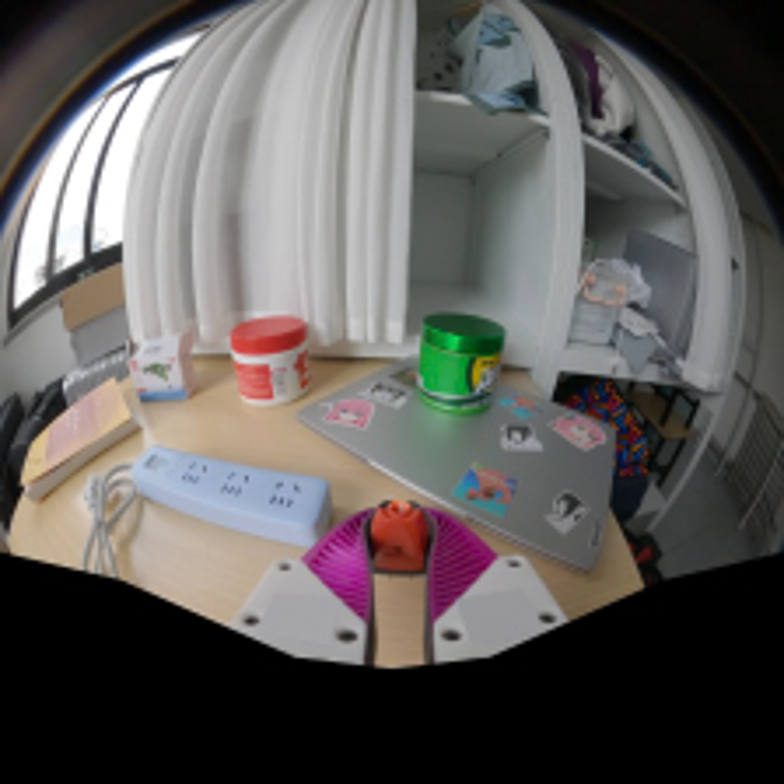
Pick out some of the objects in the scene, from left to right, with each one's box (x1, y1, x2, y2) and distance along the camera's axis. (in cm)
1. white small box: [130, 332, 196, 402]; 32.5 cm
2. white power strip: [133, 448, 332, 546]; 18.4 cm
3. white jar red lid: [231, 315, 308, 354]; 32.6 cm
4. gray laptop: [298, 357, 616, 570]; 24.4 cm
5. green jar: [416, 312, 504, 413]; 29.1 cm
6. colorful patterned bag: [564, 378, 651, 476]; 67.6 cm
7. white small box: [570, 301, 620, 346]; 46.1 cm

